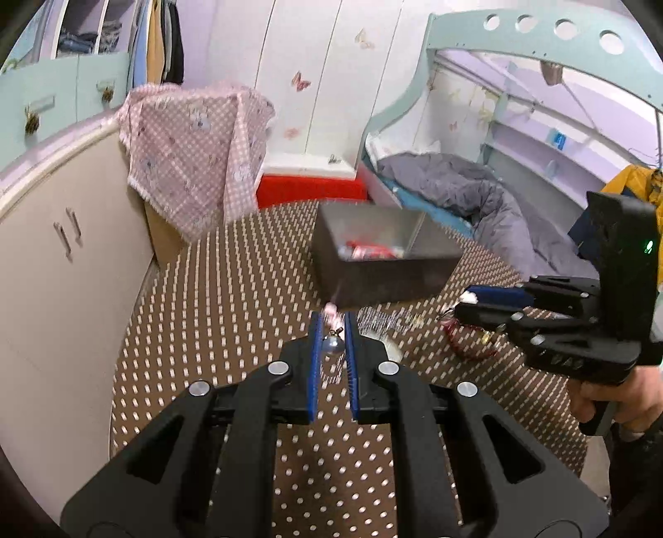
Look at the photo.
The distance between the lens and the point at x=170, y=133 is 71.8 cm.
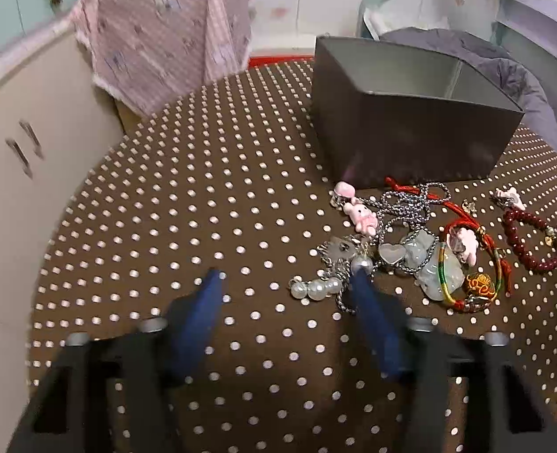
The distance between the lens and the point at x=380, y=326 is 7.8 cm.
